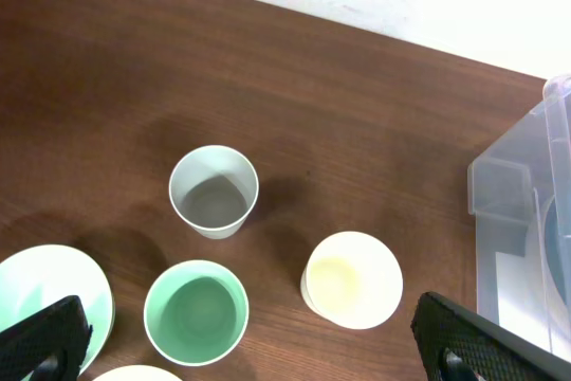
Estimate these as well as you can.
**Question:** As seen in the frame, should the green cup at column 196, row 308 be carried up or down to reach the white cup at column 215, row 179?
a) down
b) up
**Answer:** b

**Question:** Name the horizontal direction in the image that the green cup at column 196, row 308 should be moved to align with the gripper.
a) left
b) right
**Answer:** b

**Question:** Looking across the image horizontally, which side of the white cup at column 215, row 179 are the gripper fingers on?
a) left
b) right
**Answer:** b

